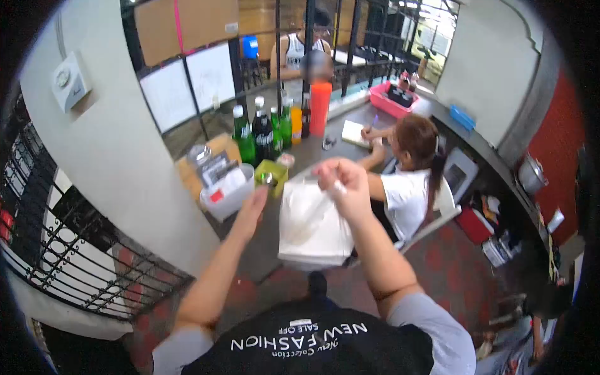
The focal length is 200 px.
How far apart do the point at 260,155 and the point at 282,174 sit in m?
0.110

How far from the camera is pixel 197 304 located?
28.1 cm

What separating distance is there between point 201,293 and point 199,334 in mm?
87

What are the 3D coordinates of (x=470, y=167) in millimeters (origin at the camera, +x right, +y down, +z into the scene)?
(1578, -199, 1267)

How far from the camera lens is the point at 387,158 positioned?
87.2 cm

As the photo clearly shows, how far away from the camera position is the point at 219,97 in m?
0.592

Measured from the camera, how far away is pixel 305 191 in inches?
14.80

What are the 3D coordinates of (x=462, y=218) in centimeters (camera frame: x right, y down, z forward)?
(161.5, 29.1, 140.3)

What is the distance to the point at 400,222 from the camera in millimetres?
764

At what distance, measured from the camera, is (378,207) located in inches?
32.88

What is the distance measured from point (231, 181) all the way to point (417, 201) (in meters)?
0.695

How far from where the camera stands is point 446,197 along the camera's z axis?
846 mm

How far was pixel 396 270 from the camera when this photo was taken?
0.311 metres

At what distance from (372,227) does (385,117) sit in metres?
1.199

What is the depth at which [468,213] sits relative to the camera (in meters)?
1.346

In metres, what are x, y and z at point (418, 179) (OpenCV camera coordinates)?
(0.465, -0.033, 0.658)
